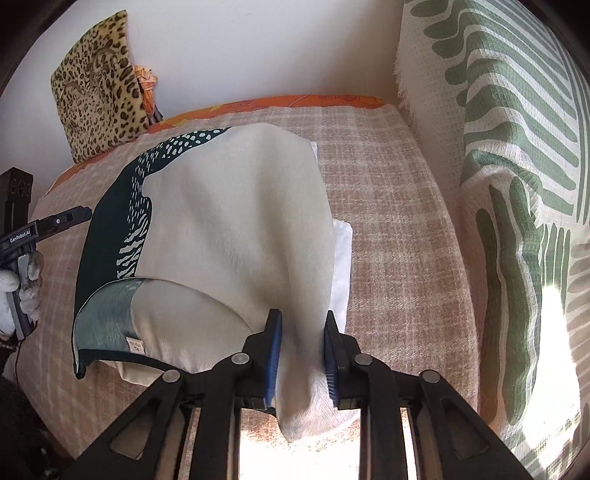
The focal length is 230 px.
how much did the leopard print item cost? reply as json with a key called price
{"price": "can't tell from the photo"}
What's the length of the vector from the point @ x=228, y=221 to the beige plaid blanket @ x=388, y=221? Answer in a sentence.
distance from the point @ x=228, y=221 to the beige plaid blanket @ x=388, y=221 is roughly 137 millimeters
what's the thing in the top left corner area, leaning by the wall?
it's a cushion with a leopard print.
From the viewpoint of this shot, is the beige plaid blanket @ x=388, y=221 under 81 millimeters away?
nope
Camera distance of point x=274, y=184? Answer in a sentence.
The depth of point x=274, y=184 is 146 millimeters.
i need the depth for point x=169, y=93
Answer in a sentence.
From where the picture was taken, point x=169, y=93 is about 373 millimeters away.
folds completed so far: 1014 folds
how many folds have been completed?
1014 folds
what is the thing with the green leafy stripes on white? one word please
pillow
